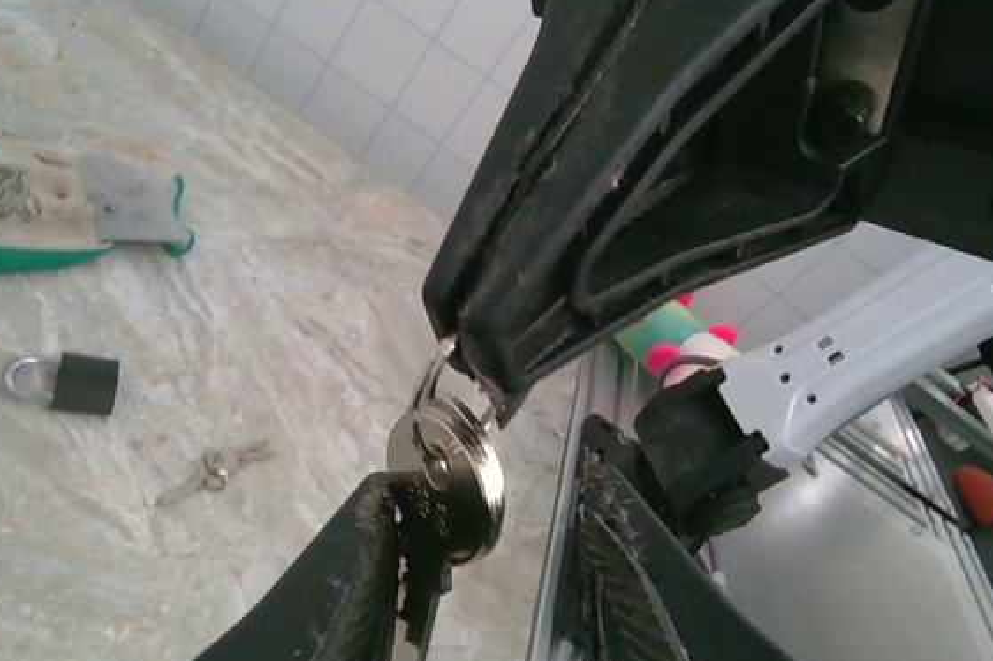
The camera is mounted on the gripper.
Side of the black padlock at <68, 380> the gripper is on (as seen in the image): right
The horizontal direction the black padlock at <68, 380> must move in the image to reach the key at <446, 471> is right.
The depth of the key at <446, 471> relative to the black padlock at <68, 380>, from the camera's perspective: closer.
